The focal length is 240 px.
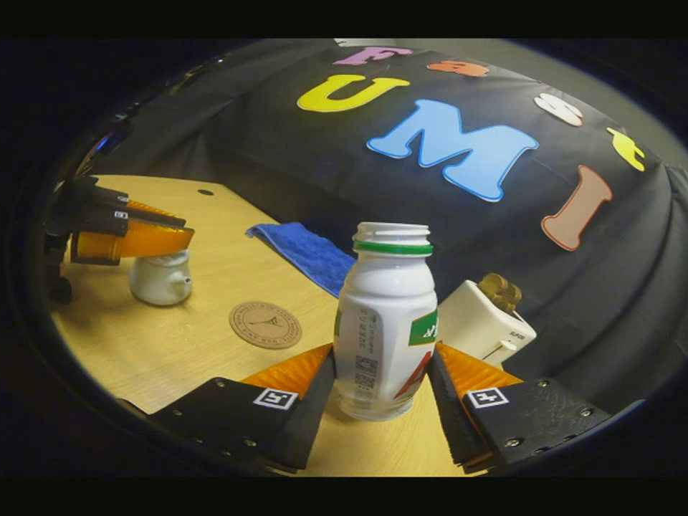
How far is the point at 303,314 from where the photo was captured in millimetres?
288

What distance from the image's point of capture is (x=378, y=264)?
10.3 cm

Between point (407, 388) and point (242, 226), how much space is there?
0.449 metres

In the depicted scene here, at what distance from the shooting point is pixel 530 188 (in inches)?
15.19

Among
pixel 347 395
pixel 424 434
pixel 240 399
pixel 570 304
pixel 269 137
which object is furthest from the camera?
pixel 269 137

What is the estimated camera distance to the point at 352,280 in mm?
109

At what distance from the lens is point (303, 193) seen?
62.5 cm

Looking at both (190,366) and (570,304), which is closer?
(190,366)

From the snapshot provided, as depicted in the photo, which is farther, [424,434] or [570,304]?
[570,304]

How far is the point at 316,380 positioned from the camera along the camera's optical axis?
0.094 meters

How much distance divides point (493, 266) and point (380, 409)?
18.09 inches

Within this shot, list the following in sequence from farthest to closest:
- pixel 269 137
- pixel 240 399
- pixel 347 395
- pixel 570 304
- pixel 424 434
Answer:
1. pixel 269 137
2. pixel 570 304
3. pixel 424 434
4. pixel 347 395
5. pixel 240 399

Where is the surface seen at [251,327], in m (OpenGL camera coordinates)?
(-0.098, -0.078, -0.222)

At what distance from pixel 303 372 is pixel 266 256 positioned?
12.29 inches

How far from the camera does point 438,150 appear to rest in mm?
464

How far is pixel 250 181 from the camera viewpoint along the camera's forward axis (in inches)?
27.46

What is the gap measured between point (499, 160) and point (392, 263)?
0.514m

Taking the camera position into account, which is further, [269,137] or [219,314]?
[269,137]

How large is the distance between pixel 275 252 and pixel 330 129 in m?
0.432

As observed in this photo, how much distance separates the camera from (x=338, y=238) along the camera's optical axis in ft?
1.942

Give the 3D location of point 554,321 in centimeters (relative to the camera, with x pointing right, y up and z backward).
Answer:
(49.9, -15.9, -37.6)

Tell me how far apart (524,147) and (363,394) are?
2.022 ft

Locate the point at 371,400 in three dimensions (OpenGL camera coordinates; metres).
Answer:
(0.013, -0.091, -0.110)
